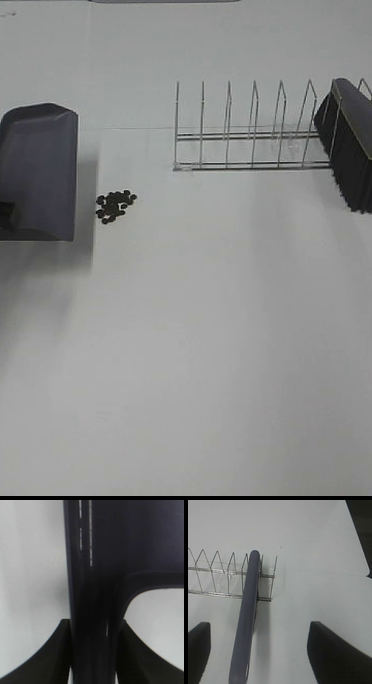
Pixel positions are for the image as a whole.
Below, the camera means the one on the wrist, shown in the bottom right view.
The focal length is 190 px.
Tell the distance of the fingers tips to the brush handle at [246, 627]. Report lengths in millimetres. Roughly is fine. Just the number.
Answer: 225
